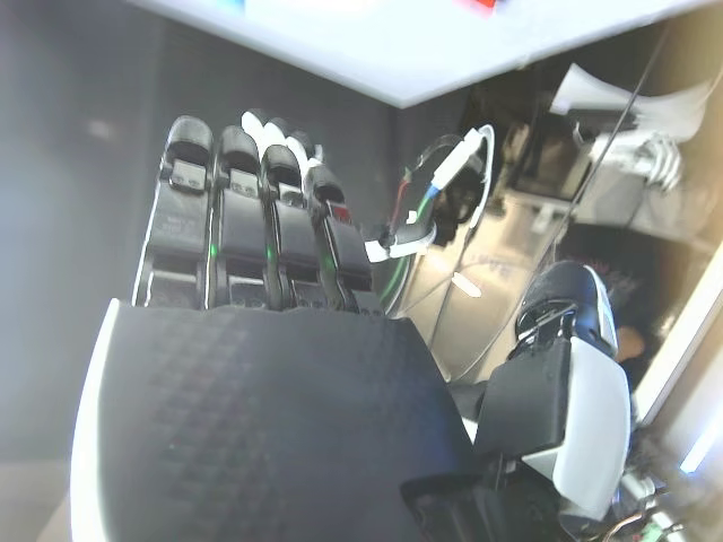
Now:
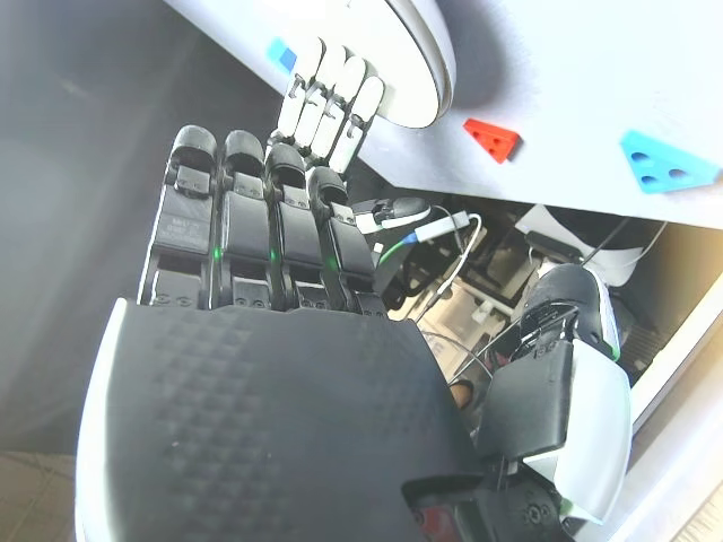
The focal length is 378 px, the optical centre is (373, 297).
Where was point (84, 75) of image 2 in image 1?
[76, 103]
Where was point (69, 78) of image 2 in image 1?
[65, 111]
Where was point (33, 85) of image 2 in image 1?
[38, 129]
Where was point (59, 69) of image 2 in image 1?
[53, 106]
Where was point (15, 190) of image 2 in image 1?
[61, 231]
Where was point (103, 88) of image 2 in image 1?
[97, 110]
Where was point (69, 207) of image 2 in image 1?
[111, 232]
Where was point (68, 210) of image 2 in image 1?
[111, 235]
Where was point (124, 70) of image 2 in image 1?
[109, 85]
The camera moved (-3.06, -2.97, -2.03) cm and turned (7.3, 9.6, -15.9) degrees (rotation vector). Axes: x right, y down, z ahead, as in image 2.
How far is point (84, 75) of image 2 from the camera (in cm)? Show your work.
In image 1: (76, 103)
Lens distortion: too large to triangulate
Depth by eye ≈ 66.6 cm
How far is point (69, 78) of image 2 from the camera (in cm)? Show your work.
In image 1: (65, 111)
Lens distortion: too large to triangulate
Depth by eye ≈ 65.6 cm
